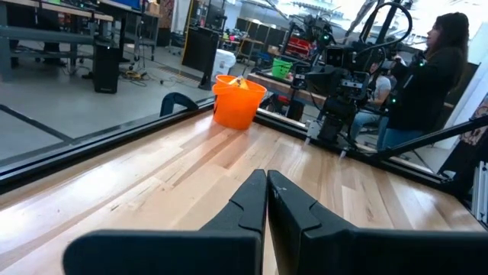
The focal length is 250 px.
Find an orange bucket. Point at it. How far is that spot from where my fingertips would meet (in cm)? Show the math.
Where the fingertips would meet: pixel (268, 182), depth ≈ 11.0 cm
Orange bucket: pixel (238, 100), depth ≈ 64.1 cm
Ahead = object depth - fingertip depth = 64.1 - 11.0 = 53.1 cm
Right of the fingertips ≈ -2.9 cm
Down from the fingertips ≈ -12.0 cm
Straight-line distance = sqrt(ahead^2 + right^2 + down^2) = sqrt(53.1^2 + (-2.9)^2 + (-12.0)^2) = 54.5 cm
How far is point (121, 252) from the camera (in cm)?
3.4
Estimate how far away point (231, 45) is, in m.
4.92
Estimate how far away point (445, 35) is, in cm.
165.2
